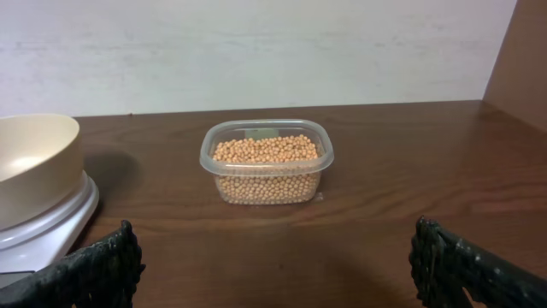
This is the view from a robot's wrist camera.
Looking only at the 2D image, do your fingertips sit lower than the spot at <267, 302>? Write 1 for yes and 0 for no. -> 0.
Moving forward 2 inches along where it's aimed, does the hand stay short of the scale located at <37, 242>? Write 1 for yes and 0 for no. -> 1
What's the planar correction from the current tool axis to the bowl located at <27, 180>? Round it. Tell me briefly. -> Move the gripper 9 inches left and 2 inches down.
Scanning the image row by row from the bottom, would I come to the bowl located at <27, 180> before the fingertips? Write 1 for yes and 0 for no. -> 0.
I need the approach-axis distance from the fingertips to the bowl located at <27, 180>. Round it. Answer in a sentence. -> Projected onto the approach axis, the distance from the fingertips to the bowl located at <27, 180> comes to 6 inches.
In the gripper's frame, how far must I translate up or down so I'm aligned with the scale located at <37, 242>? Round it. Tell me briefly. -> Go 5 inches down.
